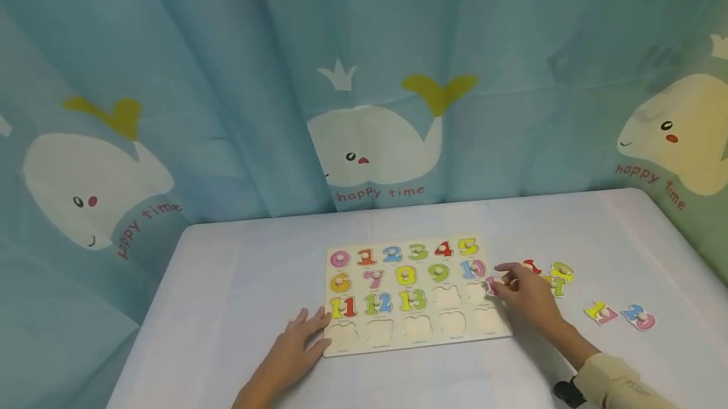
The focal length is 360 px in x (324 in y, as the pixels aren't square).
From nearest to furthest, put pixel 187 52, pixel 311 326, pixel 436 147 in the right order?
pixel 187 52, pixel 311 326, pixel 436 147

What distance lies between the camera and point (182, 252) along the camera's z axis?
724mm

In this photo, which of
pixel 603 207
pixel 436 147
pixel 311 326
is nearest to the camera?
pixel 311 326

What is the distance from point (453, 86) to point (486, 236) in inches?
12.62

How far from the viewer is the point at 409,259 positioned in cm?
65.7

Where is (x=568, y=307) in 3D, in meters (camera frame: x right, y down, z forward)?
(0.337, 0.189, 0.559)

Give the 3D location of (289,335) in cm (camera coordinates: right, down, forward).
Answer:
(-10.5, 20.8, 52.3)

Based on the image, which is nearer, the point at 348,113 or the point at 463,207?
the point at 348,113

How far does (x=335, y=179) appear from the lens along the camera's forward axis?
2.197 feet

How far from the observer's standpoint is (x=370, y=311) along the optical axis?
594 mm

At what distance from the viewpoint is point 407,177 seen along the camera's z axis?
0.689 metres

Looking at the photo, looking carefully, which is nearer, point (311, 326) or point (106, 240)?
point (311, 326)

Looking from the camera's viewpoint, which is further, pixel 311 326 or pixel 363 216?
pixel 363 216

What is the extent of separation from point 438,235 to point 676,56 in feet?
1.661

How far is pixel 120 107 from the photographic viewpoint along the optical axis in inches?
22.31

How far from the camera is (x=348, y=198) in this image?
72.8 centimetres

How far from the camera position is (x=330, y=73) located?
487 millimetres

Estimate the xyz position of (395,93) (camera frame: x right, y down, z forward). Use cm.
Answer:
(4.8, -18.6, 53.7)

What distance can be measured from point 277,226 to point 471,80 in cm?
48.0

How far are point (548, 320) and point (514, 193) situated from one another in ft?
1.156

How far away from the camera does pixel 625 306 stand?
0.541 metres

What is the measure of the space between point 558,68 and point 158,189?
0.717 meters

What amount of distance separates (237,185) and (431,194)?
37.9cm
